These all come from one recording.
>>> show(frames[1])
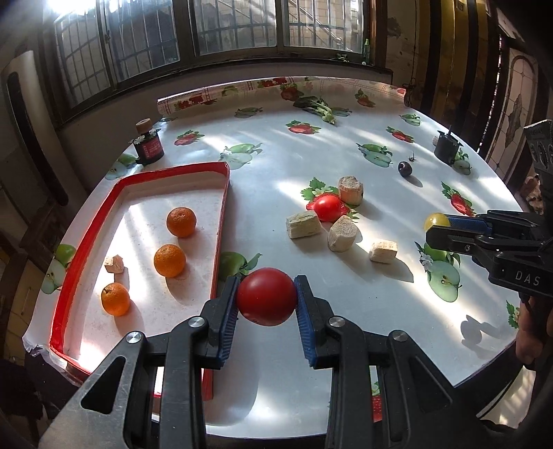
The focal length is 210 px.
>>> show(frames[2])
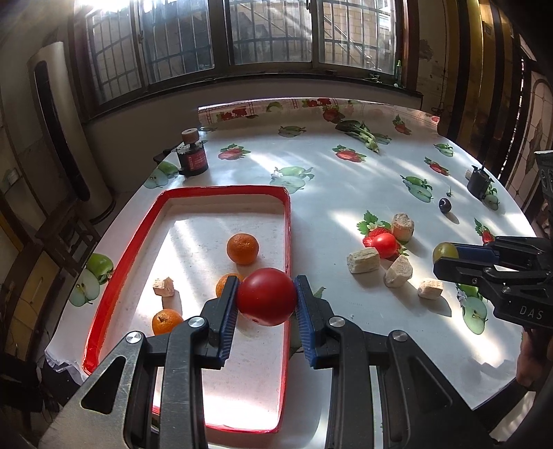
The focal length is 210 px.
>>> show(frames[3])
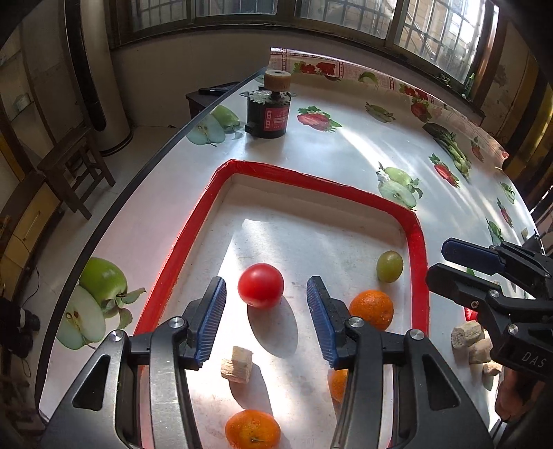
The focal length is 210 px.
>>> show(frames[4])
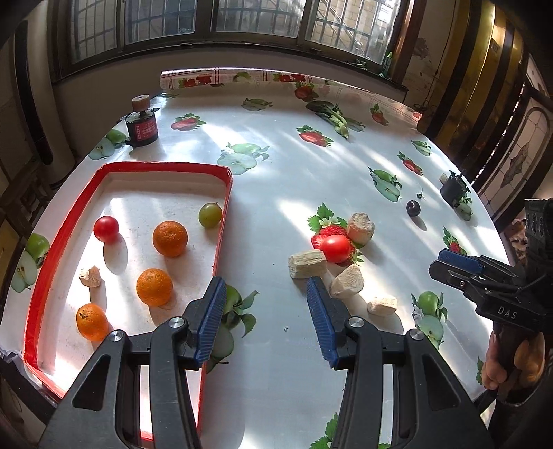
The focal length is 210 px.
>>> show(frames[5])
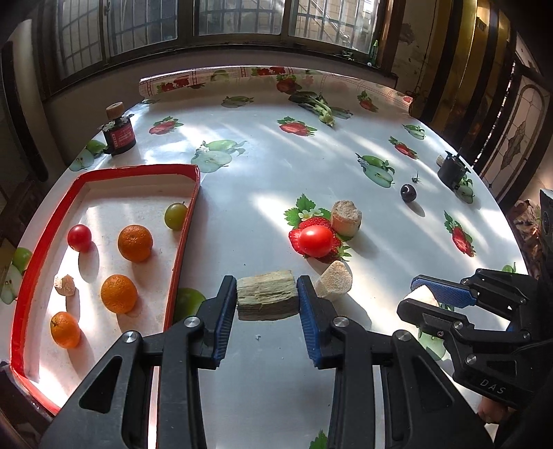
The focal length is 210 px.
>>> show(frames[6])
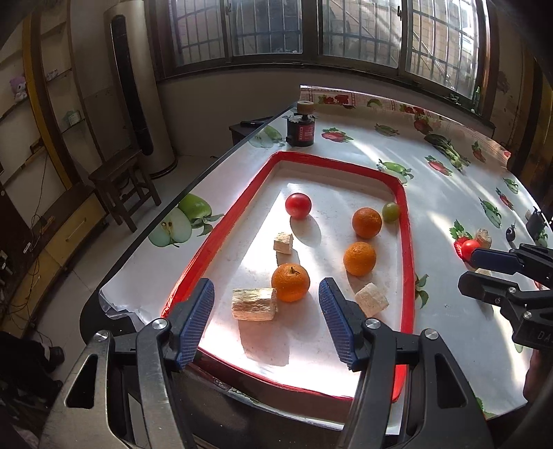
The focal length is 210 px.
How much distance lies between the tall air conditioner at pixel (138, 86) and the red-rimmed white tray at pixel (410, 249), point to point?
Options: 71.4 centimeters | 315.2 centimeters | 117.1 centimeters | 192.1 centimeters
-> 192.1 centimeters
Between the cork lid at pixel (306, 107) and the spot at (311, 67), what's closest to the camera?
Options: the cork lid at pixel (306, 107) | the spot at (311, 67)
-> the cork lid at pixel (306, 107)
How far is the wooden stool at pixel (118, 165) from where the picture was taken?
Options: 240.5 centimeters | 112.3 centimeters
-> 112.3 centimeters
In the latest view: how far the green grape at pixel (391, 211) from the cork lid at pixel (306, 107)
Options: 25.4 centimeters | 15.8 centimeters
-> 25.4 centimeters
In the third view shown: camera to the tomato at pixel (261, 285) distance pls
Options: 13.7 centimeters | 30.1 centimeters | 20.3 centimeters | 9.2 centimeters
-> 13.7 centimeters
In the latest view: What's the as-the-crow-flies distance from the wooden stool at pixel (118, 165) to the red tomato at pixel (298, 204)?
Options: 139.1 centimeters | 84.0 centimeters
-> 139.1 centimeters
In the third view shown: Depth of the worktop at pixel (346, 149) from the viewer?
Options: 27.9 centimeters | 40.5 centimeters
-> 27.9 centimeters
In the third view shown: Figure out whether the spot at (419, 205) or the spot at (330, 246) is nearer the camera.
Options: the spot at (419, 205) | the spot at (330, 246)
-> the spot at (330, 246)
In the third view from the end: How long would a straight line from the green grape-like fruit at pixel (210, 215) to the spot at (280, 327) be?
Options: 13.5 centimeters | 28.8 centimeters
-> 13.5 centimeters
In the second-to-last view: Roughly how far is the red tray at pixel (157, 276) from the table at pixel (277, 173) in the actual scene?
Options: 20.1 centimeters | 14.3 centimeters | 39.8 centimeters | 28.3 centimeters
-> 20.1 centimeters
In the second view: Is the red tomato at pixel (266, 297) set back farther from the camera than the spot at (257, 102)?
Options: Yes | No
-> No
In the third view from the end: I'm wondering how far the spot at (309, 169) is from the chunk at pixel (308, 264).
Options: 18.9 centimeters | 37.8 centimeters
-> 18.9 centimeters
